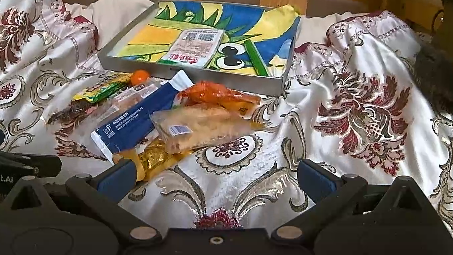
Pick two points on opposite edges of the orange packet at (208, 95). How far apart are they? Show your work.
True size ≈ 10.5 cm
Opposite edges: (181, 91), (258, 104)
Size in pixels = √((258 − 181)² + (104 − 91)²) = 78 px
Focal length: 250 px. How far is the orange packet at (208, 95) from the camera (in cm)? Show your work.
Depth = focal length × true size ÷ size in pixels = 250 × 10.5 ÷ 78 = 33.7 cm
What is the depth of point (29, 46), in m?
0.44
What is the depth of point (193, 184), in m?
0.20
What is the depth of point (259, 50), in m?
0.46
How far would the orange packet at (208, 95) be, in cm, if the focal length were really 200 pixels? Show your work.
Depth = focal length × true size ÷ size in pixels = 200 × 10.5 ÷ 78 = 26.9 cm
